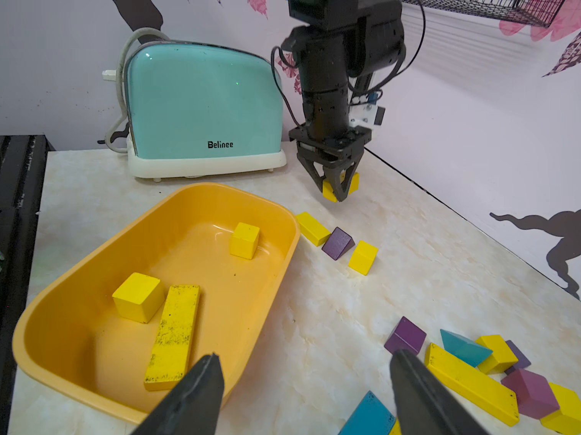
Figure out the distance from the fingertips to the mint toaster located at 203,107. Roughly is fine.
16 inches
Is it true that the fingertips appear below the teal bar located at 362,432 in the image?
no
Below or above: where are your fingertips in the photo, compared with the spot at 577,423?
above
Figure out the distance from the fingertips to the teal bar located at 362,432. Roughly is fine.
7 inches
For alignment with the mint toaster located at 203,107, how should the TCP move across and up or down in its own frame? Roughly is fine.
left by 6 inches, up by 2 inches
